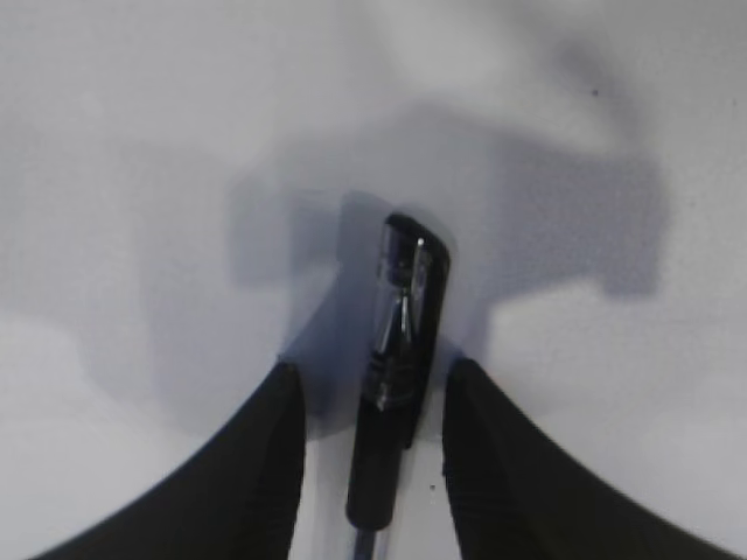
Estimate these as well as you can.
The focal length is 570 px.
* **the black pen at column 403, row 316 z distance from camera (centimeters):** 10.6
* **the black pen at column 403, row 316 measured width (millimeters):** 13
